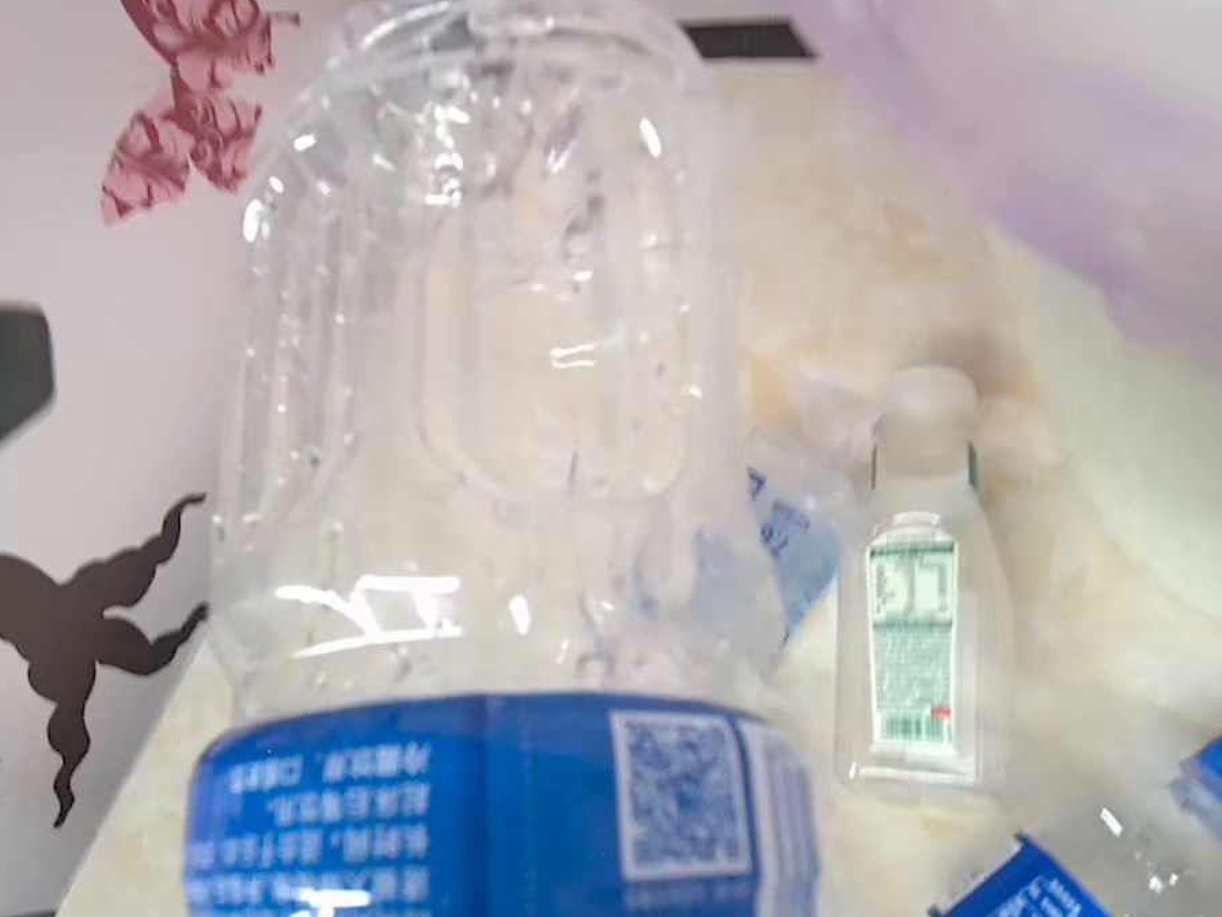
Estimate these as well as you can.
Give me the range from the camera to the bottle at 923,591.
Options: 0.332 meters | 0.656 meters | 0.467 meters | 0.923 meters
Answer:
0.332 meters
